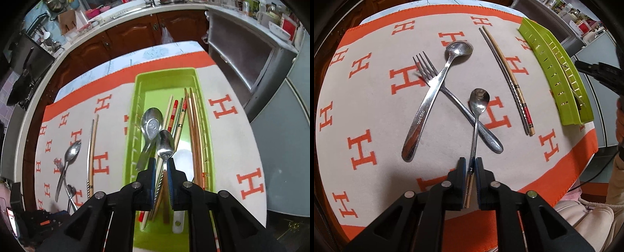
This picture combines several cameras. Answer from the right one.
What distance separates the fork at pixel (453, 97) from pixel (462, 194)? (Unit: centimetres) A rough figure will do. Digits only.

11

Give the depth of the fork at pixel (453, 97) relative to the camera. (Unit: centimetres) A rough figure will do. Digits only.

14

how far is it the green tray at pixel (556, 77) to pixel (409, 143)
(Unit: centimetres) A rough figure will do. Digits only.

27

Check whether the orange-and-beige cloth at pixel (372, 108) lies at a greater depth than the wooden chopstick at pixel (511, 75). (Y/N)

N.

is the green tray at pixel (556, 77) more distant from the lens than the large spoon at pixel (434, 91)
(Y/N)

Y.

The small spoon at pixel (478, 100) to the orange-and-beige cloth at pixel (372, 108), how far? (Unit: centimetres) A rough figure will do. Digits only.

14

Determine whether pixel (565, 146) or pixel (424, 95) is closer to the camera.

pixel (424, 95)

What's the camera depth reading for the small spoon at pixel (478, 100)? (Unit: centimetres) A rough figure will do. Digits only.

14

